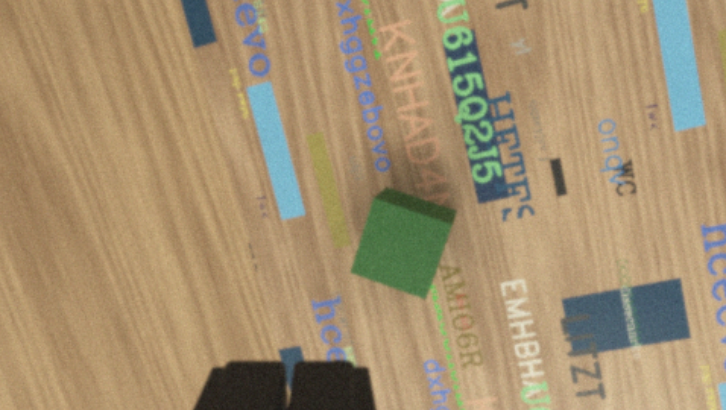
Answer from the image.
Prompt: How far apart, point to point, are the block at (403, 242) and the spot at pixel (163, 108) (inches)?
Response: 5 in

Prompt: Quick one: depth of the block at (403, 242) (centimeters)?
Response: 26 cm

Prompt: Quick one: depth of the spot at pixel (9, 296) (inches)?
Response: 13 in

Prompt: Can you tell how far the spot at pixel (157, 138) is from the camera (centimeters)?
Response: 31 cm

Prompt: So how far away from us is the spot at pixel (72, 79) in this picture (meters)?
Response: 0.31 m

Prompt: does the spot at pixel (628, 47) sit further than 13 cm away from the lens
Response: yep

